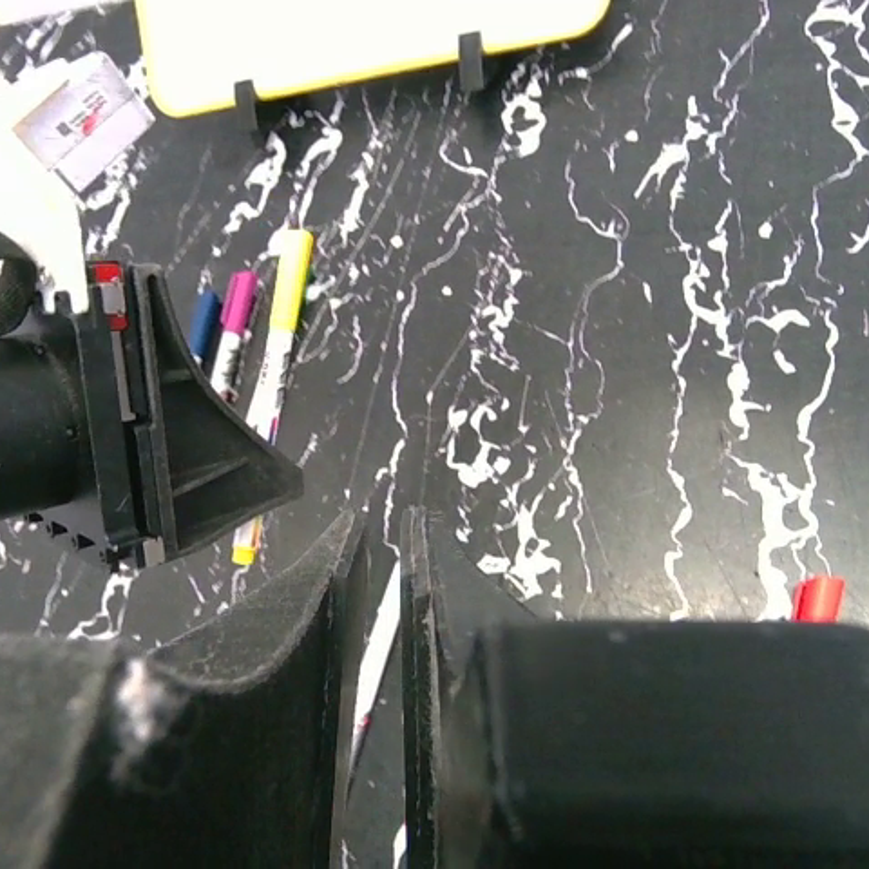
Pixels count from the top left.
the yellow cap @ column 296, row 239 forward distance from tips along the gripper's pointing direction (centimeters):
27.0
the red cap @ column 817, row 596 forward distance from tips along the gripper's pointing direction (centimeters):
3.6
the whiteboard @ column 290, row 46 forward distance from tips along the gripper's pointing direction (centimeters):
37.5
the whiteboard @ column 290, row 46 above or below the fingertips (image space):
above
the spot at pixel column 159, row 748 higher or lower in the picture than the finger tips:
lower
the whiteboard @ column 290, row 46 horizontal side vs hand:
left
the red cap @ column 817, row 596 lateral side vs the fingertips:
right
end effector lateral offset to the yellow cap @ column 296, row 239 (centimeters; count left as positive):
6.1
